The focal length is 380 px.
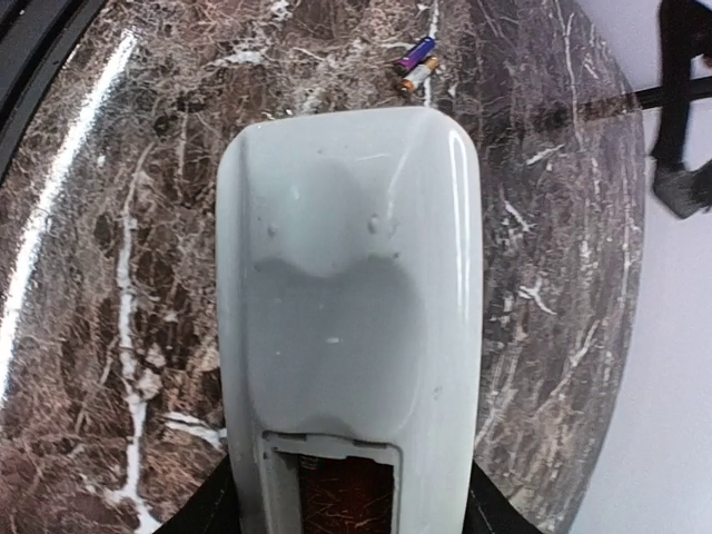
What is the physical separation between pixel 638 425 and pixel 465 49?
0.57 m

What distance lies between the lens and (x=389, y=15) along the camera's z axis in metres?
0.22

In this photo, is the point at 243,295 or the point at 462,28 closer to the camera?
the point at 243,295

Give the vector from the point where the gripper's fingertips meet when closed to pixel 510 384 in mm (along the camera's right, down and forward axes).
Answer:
(138, 46, 198)

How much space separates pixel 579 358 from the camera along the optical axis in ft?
1.19

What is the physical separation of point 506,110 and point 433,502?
0.31 meters

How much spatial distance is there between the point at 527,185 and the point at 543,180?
0.03 m

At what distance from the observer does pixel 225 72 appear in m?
0.17

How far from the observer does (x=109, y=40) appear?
137mm

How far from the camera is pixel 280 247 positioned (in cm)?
6.0

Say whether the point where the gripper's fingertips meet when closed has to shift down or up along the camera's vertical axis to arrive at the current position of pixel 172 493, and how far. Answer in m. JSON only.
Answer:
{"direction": "down", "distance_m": 0.063}

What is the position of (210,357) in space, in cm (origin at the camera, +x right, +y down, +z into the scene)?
(-6.4, 4.3, 17.1)

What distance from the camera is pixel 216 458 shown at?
0.17 m

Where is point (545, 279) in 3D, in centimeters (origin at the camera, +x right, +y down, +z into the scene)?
(18.2, 1.1, 31.6)

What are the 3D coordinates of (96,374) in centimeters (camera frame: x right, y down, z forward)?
(-11.3, 4.8, 14.2)

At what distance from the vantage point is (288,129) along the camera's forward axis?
61 mm

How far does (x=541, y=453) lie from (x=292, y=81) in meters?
0.41

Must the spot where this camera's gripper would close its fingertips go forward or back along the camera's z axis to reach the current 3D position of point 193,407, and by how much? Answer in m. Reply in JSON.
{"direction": "forward", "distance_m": 0.072}

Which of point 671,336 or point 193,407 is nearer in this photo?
point 193,407

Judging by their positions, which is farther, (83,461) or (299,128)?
(83,461)

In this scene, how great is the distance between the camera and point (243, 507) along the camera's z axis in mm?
65

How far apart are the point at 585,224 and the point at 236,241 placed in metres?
0.42

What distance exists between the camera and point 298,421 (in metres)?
0.06

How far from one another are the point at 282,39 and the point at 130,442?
22.3 centimetres

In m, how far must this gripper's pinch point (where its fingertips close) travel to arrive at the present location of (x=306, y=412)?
0.04

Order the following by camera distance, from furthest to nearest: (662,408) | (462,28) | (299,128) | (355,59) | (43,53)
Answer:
(662,408) > (462,28) > (355,59) > (43,53) > (299,128)

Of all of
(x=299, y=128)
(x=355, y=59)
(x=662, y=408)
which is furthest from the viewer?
(x=662, y=408)
